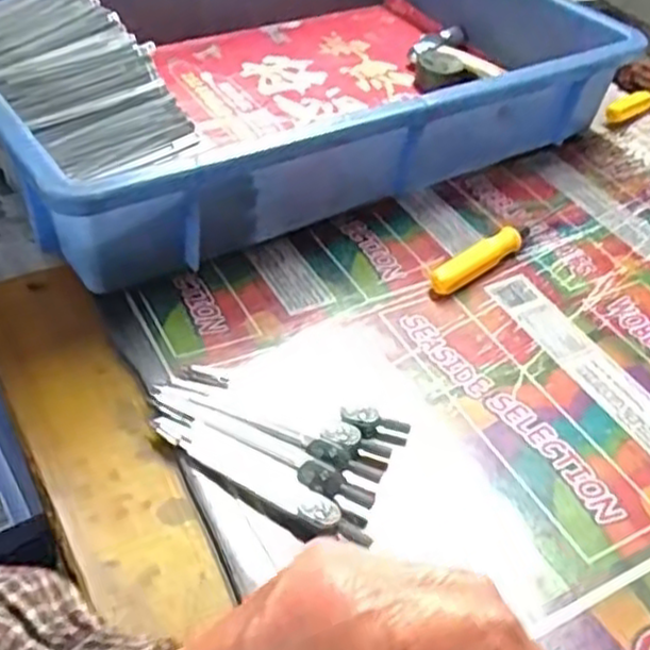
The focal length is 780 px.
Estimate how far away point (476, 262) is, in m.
0.450
